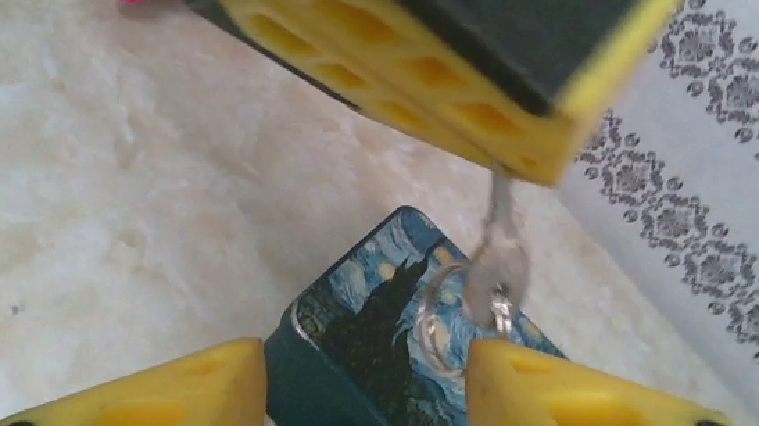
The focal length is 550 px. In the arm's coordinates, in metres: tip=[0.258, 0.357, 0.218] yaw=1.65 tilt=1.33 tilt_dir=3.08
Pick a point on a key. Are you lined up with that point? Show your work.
Key: at (501, 236)
Spot straight below the gripper: (367, 366)
Gap right in the picture ~ 0.014 m
Gap up in the picture ~ 0.017 m
Picture right, in the arm's axes = (cos(yaw), sin(yaw)) = (cos(1.65), sin(1.65)) = (-0.079, 0.997)
Picture up, in the arm's axes = (-sin(yaw), cos(yaw)) = (-0.997, -0.079)
Move = gap right * picture right + gap up * picture up = 0.014 * (-0.079, 0.997) + 0.017 * (-0.997, -0.079) = (-0.018, 0.013) m
Goal = tip + move = (0.258, 0.357) + (-0.018, 0.013) = (0.240, 0.370) m
Distance to move = sqrt((-0.018)**2 + 0.013**2) = 0.022 m
Lined up (within 0.02 m)? 0.022 >= 0.02, so no
